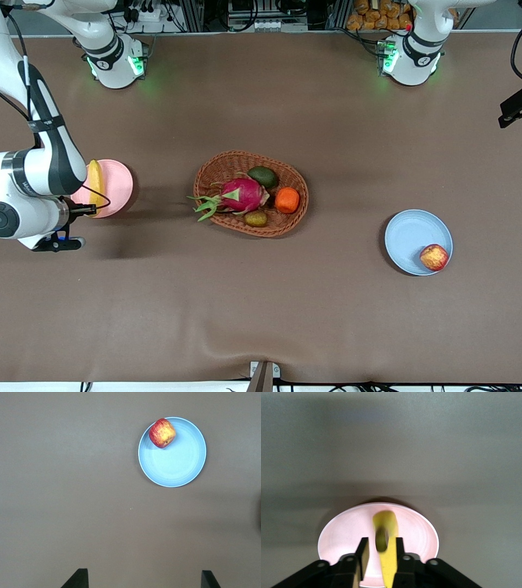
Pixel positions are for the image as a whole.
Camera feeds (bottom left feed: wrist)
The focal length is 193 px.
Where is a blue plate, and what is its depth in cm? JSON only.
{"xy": [180, 462], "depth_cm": 58.6}
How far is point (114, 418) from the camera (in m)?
0.569
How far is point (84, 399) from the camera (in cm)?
55.9
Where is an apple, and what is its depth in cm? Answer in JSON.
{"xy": [162, 433], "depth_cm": 50.5}
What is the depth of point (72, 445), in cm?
58.9
